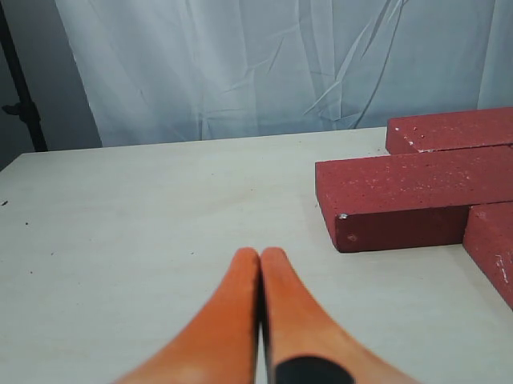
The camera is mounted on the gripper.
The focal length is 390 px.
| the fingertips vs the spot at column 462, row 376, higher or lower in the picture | higher |
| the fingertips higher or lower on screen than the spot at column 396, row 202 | lower |
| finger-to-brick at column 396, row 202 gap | 32 centimetres |
